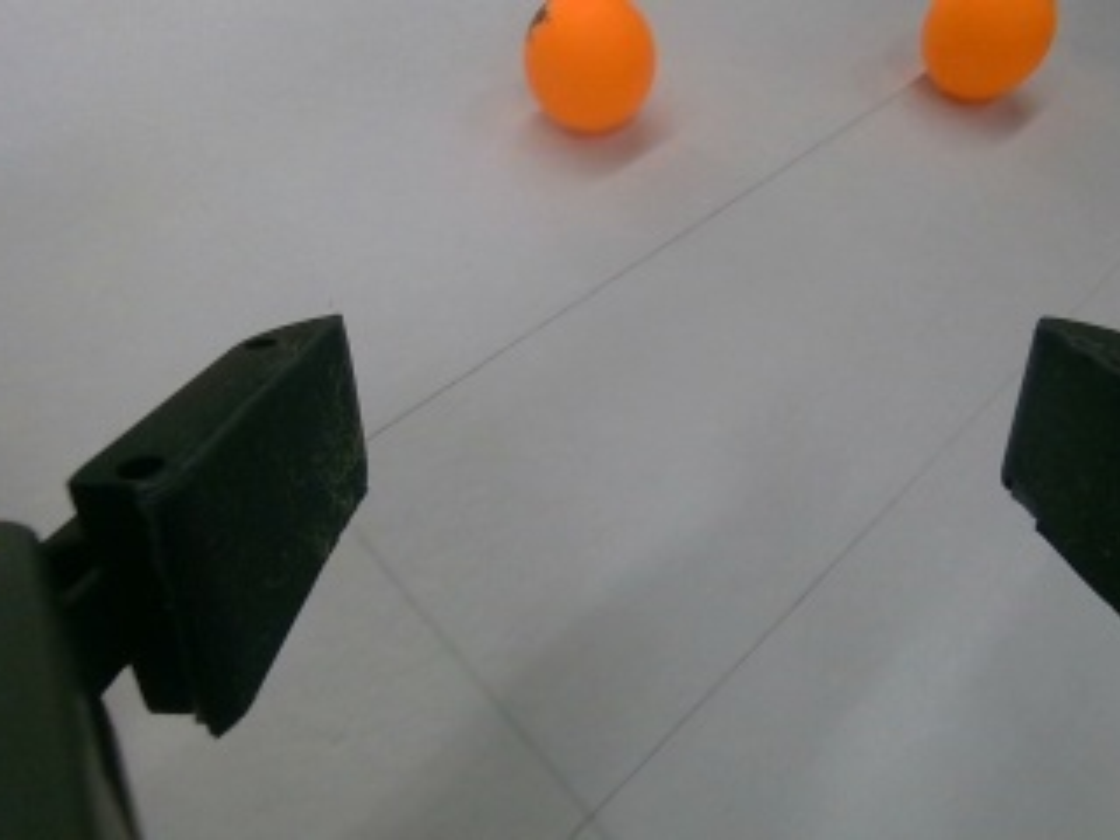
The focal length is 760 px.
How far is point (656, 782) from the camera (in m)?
0.132
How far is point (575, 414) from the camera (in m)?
0.178
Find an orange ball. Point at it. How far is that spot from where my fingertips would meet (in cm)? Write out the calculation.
Where the fingertips would meet: pixel (669, 387), depth ≈ 10.8 cm
Orange ball: pixel (589, 43), depth ≈ 21.4 cm
Forward = object depth − fingertip depth = 21.4 − 10.8 = 10.6 cm
Right of the fingertips ≈ -1.8 cm
Down from the fingertips ≈ -10.2 cm
Distance = √(forward² + right² + down²) = √(10.6² + (-1.8)² + (-10.2)²) = 14.8 cm
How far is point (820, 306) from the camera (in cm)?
20.0
